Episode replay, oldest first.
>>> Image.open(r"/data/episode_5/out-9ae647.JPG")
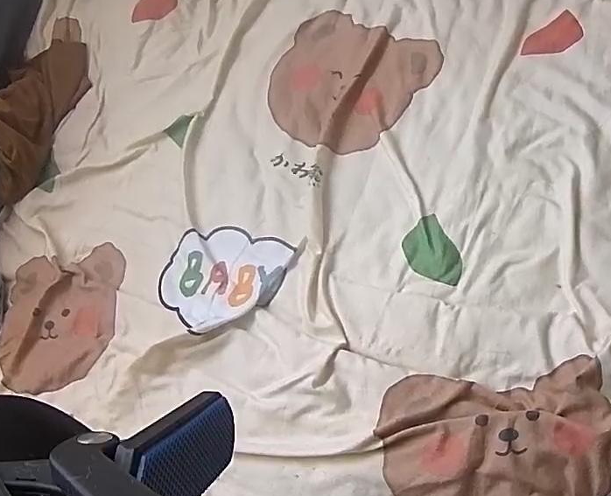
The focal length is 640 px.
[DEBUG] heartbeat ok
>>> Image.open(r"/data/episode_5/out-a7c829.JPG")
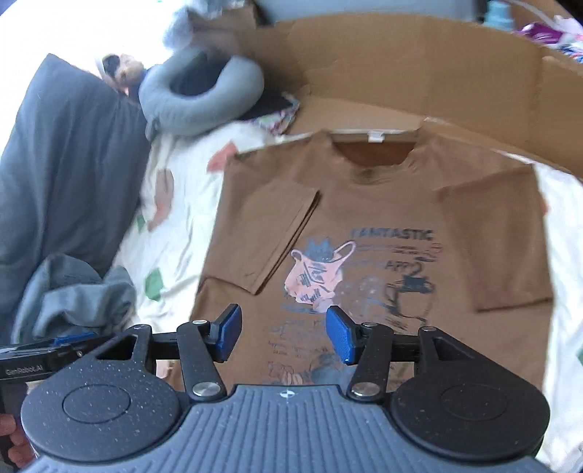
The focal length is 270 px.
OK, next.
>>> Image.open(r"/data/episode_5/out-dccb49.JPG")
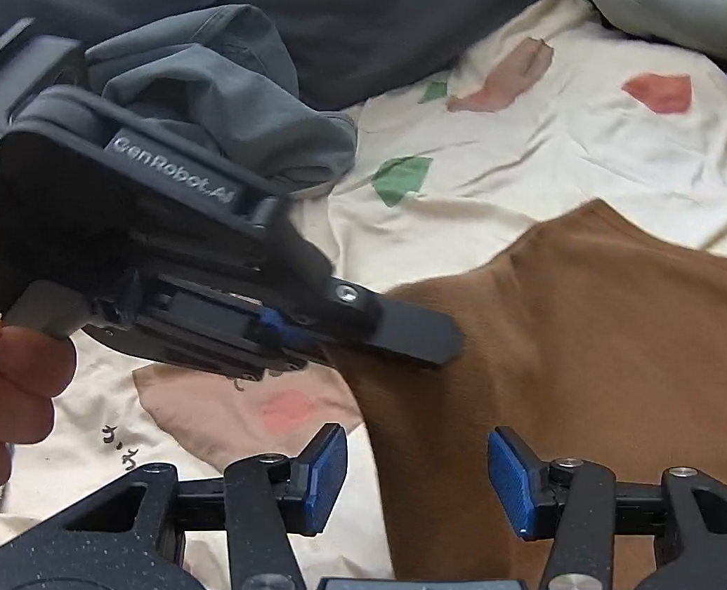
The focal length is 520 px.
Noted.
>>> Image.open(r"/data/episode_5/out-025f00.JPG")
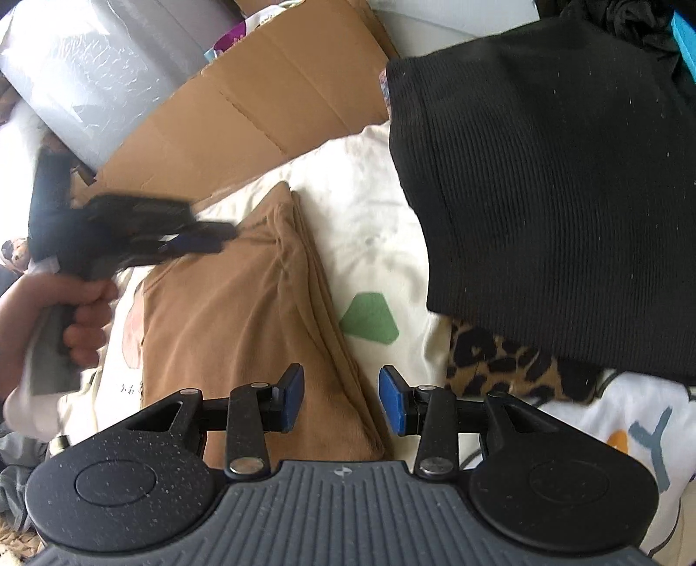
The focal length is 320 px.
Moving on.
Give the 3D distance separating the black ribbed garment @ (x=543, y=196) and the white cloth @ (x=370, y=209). 208 mm
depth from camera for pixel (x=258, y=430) 68 mm
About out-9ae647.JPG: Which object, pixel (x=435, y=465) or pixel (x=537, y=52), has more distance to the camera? Pixel (x=537, y=52)
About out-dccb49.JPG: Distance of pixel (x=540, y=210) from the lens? 423 mm
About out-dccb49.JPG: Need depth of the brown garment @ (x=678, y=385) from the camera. 270 mm
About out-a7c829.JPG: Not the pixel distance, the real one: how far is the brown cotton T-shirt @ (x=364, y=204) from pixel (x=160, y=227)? 428 mm
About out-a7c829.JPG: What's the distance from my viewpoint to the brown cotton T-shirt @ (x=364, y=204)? 390 mm
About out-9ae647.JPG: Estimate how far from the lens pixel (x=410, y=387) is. 555 mm
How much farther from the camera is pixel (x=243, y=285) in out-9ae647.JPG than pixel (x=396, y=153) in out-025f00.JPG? 502 mm
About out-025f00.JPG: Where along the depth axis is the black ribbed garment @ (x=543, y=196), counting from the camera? 130 mm
